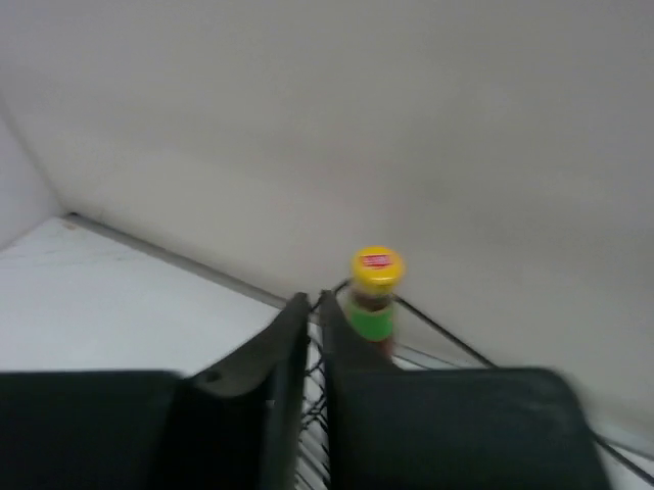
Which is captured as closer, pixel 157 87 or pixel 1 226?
pixel 157 87

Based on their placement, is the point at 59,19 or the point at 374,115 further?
the point at 59,19

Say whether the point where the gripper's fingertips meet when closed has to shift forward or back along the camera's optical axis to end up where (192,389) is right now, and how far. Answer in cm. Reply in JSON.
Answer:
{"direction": "back", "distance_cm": 11.1}

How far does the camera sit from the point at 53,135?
0.633m

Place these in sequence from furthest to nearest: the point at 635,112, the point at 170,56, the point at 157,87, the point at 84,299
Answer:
the point at 84,299
the point at 157,87
the point at 170,56
the point at 635,112

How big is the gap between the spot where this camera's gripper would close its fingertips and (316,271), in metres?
0.427

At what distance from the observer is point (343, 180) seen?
0.449 meters

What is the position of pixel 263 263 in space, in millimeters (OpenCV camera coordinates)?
(-101, 24, 620)

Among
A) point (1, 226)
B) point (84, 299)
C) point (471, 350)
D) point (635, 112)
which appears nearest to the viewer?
point (635, 112)

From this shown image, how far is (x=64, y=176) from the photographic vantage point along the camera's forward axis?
0.701m

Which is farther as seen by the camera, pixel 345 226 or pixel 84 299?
pixel 84 299

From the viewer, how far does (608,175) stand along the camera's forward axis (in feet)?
1.078

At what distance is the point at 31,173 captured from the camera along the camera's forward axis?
0.714m

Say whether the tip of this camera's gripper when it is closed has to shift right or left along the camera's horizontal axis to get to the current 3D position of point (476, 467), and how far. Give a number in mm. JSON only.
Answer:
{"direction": "right", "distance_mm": 16}

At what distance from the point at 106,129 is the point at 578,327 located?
2.153 ft

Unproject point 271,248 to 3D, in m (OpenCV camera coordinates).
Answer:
(-0.084, 0.001, 0.586)

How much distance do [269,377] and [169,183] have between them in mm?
575

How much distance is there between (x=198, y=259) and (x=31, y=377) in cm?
68.4

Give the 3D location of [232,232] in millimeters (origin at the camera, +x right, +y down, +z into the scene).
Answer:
(-143, -23, 600)

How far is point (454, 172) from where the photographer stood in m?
0.386

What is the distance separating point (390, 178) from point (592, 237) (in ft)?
0.645

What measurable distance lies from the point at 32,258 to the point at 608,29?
835 mm

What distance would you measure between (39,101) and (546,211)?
2.273ft

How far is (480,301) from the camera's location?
0.482 meters

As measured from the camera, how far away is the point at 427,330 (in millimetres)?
557

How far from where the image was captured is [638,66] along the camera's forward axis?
276mm

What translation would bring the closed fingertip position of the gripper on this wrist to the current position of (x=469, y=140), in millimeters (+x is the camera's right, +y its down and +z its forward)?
(131, -115, 210)
